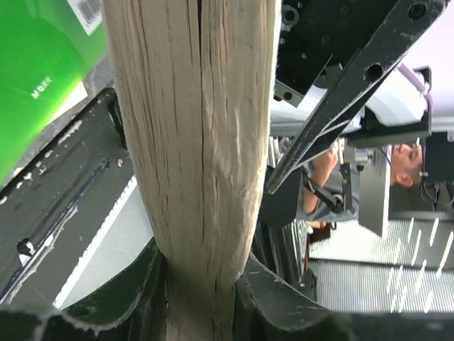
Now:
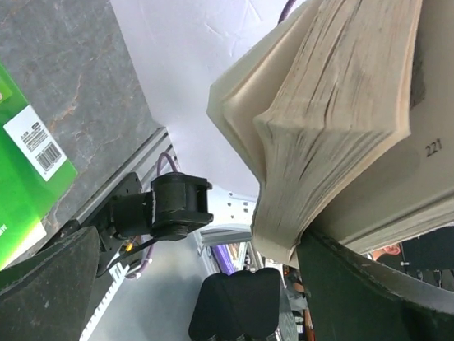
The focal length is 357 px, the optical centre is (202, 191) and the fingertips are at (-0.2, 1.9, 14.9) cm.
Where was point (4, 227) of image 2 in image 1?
[48, 80]
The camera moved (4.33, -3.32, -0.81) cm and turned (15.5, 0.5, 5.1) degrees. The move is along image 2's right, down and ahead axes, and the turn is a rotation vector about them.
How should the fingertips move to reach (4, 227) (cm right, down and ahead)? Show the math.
In image 1: (48, 80)
Lens distortion: small
Without the rotation = (48, 80) rotated by (-15.5, -0.5, -5.1) degrees = (46, 193)
Disparity in x = 46 - 4 = 42 px
Pixels from centre = 46 - 202 = -156 px
Depth = (focal length * move right - pixels from centre * move ahead) / disparity = (357 * 4.33 - (-156) * (-0.81)) / 42 = (1545.81 - 126.36) / 42 = 1419.45 / 42 = 33.8 cm
Right of the camera: about -18.9 cm
Down from the camera: about 3.5 cm
From the fingertips = (right, down, depth) - fingertips = (-18.9, 3.5, 33.8) - (-0.2, 1.9, 14.9) = (-18.7, 1.6, 18.9) cm
Would the fingertips close on that exact spot? no
